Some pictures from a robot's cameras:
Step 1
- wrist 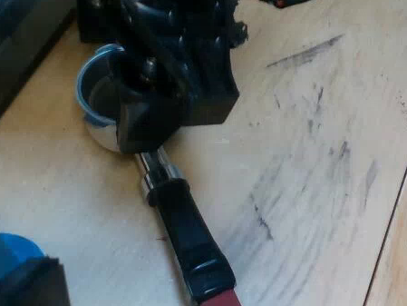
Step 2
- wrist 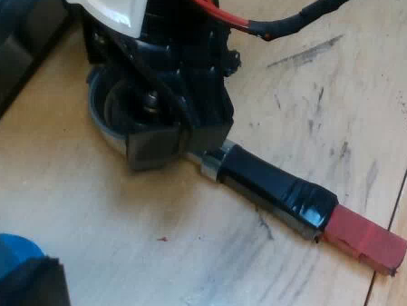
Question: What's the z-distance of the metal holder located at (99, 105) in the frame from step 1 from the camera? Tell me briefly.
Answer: Roughly 33.6 cm from the viewpoint.

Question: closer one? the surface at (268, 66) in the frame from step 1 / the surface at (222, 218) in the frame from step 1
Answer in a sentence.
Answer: It's the surface at (222, 218) in the frame from step 1.

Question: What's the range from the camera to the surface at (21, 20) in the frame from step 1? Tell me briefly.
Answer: Maybe 33.1 cm.

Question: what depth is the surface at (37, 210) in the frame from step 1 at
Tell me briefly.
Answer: Roughly 32.8 cm.

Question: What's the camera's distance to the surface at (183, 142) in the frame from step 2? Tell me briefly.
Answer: About 24.3 cm.

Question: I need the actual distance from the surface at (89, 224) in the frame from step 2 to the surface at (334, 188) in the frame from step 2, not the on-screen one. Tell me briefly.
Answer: 15.3 cm

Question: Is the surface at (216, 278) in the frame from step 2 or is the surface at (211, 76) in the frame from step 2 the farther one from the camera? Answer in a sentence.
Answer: The surface at (216, 278) in the frame from step 2 is the farther one.

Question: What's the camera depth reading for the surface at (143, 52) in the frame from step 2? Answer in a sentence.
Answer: That's 23.8 cm.

